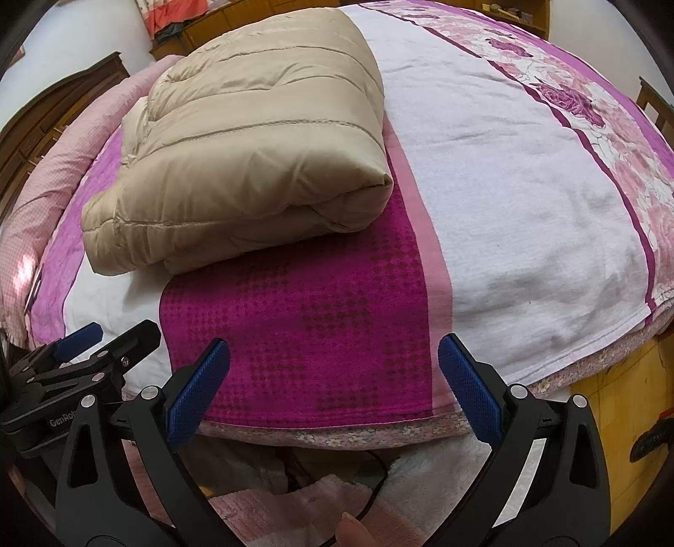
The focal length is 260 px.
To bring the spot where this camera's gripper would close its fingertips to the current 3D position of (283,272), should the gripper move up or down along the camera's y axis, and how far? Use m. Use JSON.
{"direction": "up", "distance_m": 0.034}

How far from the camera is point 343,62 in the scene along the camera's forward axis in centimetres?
14.6

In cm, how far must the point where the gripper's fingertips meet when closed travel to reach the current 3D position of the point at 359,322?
1.9

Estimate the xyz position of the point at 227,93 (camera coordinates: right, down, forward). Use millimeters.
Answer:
(-75, -122, 138)

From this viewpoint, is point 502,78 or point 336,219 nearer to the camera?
point 336,219

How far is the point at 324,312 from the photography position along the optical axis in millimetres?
146

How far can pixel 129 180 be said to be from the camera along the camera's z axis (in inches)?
5.09

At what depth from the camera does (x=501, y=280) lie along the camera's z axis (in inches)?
4.97

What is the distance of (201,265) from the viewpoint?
171 mm

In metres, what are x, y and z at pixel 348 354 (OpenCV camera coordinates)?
(0.008, 0.049, 0.139)

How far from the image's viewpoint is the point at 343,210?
139 mm

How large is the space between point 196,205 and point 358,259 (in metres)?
0.098

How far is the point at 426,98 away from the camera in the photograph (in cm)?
22.1

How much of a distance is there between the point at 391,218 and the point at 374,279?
4.3 centimetres

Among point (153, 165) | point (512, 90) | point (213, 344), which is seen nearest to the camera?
point (213, 344)

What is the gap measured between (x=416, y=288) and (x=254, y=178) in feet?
0.341

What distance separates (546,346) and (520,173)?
0.132m

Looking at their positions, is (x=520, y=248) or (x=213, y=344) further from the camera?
(x=520, y=248)

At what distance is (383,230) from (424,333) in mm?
66

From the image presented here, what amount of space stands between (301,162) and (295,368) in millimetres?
114

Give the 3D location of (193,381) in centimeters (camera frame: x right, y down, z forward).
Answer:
(-5.0, 4.0, 7.5)

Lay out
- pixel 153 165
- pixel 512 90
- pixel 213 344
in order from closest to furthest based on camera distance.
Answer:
pixel 213 344 → pixel 153 165 → pixel 512 90

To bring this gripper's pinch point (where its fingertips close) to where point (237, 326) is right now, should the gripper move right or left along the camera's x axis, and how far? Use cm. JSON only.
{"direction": "left", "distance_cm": 6.3}

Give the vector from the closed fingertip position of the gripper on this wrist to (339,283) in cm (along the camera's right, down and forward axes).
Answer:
(0.2, -2.8, 1.9)

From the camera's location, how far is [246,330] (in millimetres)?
152

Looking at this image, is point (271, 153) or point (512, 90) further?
point (512, 90)

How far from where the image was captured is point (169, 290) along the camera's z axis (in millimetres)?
175
